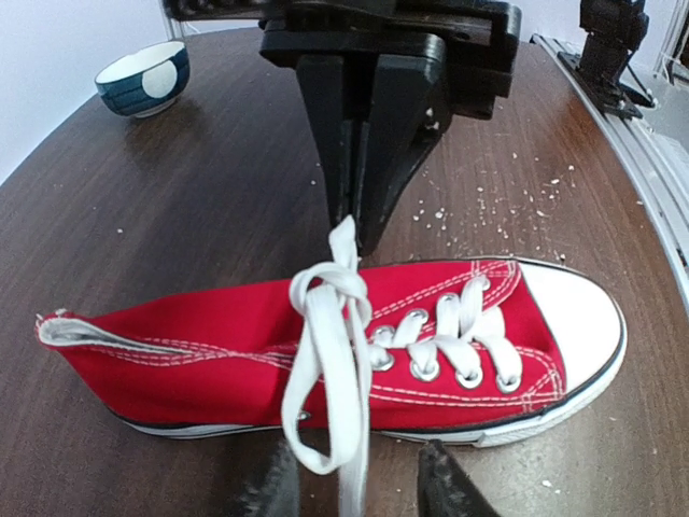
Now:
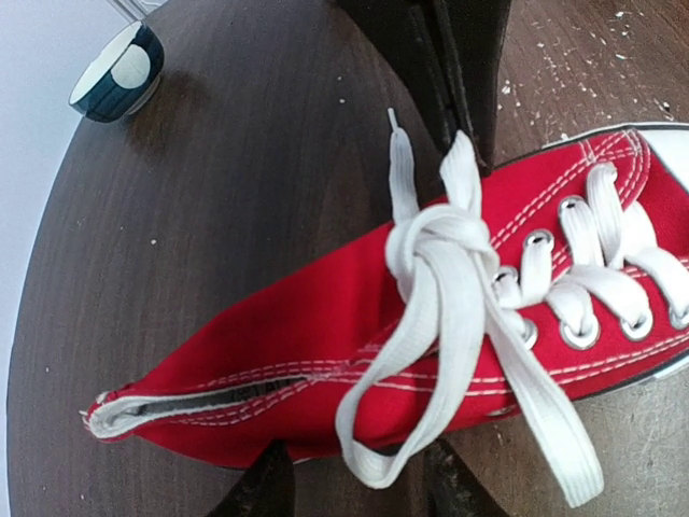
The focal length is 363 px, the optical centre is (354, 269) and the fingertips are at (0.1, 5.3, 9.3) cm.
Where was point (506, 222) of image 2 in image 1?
[398, 299]
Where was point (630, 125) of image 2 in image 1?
[515, 258]
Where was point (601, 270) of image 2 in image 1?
[452, 339]
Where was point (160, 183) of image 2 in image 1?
[143, 187]
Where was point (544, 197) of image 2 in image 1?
[431, 290]
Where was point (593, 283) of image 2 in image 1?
[443, 344]
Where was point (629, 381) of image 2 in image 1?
[463, 429]
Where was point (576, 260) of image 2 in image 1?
[438, 331]
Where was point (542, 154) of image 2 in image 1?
[441, 262]
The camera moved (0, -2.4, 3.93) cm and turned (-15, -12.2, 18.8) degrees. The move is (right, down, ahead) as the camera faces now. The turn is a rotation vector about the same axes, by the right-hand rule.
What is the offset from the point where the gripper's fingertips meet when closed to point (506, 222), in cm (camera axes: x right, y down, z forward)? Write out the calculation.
Match in image 1: (398, 299)
Lens distortion: small
Without the rotation = (398, 299) rotated by (15, 12.2, -18.8) degrees = (472, 173)
Shift in y = 173 - 222 = -49 px
Pixels from centre = 173 - 269 = -96 px
Depth = (focal length × move down - pixels from centre × move ahead) / shift = (363 × (-2.4) - (-96) × 3.93) / (-49) = (-871.2 - (-377.28)) / (-49) = -493.92 / (-49) = 10.1 cm
Right of the camera ≈ 4.5 cm
Down from the camera ≈ -1.4 cm
From the fingertips = (right, down, depth) - fingertips = (4.5, -1.4, 10.1) - (0.1, 5.3, 9.3) = (4.4, -6.7, 0.8) cm
Between the fingers? no
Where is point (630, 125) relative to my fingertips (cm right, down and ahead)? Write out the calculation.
Match in image 1: (515, 258)
Lens distortion: too large to triangulate
Estimated depth ≈ 9.7 cm
Right of the camera ≈ 9.9 cm
Down from the camera ≈ -5.2 cm
From the fingertips = (right, down, depth) - fingertips = (9.9, -5.2, 9.7) - (0.1, 5.3, 9.3) = (9.8, -10.5, 0.4) cm
Between the fingers? no
